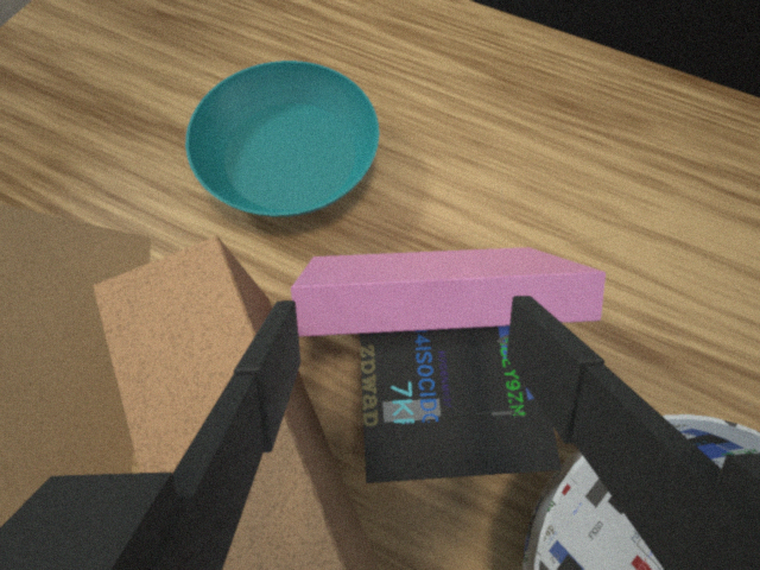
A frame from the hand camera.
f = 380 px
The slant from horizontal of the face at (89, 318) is 45°.
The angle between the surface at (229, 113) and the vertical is 40°.
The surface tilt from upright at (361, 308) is 56°.
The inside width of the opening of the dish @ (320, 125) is 111 millimetres.
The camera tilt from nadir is 20°.
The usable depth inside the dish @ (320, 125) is 20 millimetres.
